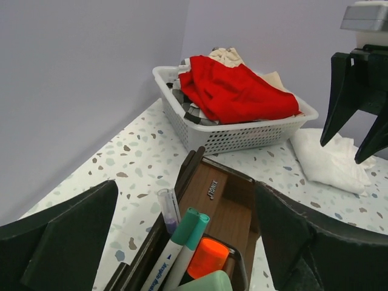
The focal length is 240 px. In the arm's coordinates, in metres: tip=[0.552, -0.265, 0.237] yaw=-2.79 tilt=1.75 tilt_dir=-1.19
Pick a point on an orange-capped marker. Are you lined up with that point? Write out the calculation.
Orange-capped marker: pixel (206, 257)
Where the gripper would land if lowered straight down: (172, 246)
Offset right in the image ≈ 0.030 m
Offset up in the image ≈ -0.003 m
Image right, in the arm's axes = (cos(yaw), sin(yaw)) = (cos(-2.79), sin(-2.79)) = (-0.939, -0.344)
Image up, in the arm's axes = (-sin(yaw), cos(yaw)) = (0.344, -0.939)
Move = offset right · image right + offset up · image up = 0.030 · (-0.939, -0.344) + (-0.003) · (0.344, -0.939) = (-0.029, -0.008) m
Target = tip + move = (0.552, -0.265) + (-0.029, -0.008) = (0.523, -0.273) m
Distance to move = √((-0.029)² + (-0.008)²) = 0.030 m
Lined up (within 0.02 m)? 0.030 ≥ 0.02, so no
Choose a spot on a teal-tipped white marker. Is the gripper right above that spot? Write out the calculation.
Teal-tipped white marker: pixel (182, 243)
Where the gripper would land if lowered straight down: (172, 246)
Offset right in the image ≈ 0.008 m
Offset up in the image ≈ 0.002 m
Image right, in the arm's axes = (cos(yaw), sin(yaw)) = (cos(-2.79), sin(-2.79)) = (-0.939, -0.344)
Image up, in the arm's axes = (-sin(yaw), cos(yaw)) = (0.344, -0.939)
Move = offset right · image right + offset up · image up = 0.008 · (-0.939, -0.344) + 0.002 · (0.344, -0.939) = (-0.007, -0.005) m
Target = tip + move = (0.552, -0.265) + (-0.007, -0.005) = (0.545, -0.270) m
Distance to move = √((-0.007)² + (-0.005)²) = 0.009 m
Lined up (within 0.02 m)? 0.009 < 0.02, so yes
